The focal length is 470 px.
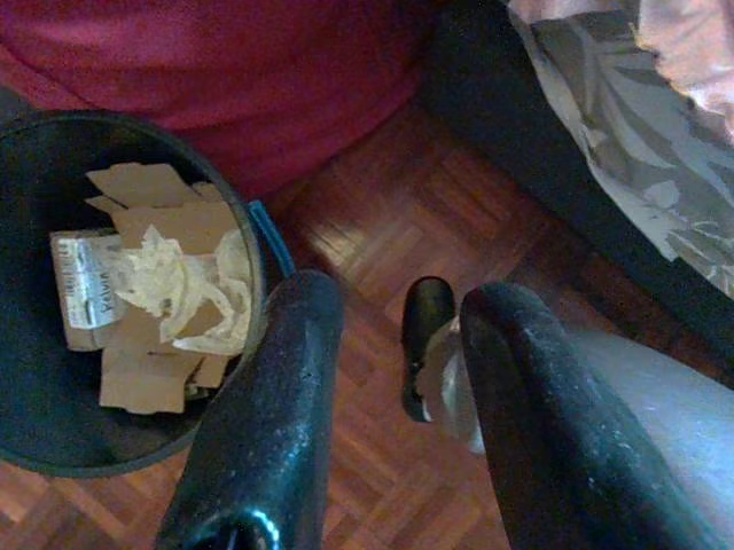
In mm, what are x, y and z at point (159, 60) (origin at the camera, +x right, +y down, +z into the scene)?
(-149, -157, 331)

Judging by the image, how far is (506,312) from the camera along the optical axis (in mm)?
83

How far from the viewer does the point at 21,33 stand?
264 mm

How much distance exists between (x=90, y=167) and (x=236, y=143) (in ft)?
0.465

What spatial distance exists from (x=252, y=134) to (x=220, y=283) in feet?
0.529

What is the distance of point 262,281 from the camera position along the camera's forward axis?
370 millimetres

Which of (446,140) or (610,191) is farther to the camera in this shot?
(446,140)

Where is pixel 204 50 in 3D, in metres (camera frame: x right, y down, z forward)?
(-0.123, -0.173, 0.350)

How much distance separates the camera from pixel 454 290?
2.111ft

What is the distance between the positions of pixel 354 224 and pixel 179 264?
241 millimetres

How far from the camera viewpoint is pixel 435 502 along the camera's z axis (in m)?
0.649

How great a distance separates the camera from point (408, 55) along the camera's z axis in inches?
21.70

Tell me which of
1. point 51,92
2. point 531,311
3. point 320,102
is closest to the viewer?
point 531,311

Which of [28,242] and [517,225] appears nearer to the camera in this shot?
[28,242]

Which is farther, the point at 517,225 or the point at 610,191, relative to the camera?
the point at 517,225

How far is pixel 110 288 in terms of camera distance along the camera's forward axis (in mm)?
529

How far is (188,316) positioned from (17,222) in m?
0.189

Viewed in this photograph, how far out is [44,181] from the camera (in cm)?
44.4

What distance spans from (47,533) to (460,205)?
75.9 centimetres

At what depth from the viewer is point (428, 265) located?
645mm

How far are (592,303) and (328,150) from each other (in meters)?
0.419

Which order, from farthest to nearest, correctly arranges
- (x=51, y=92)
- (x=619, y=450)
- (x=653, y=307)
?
1. (x=653, y=307)
2. (x=51, y=92)
3. (x=619, y=450)

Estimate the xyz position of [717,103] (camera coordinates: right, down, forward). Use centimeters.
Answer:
(19.0, -9.4, 24.6)
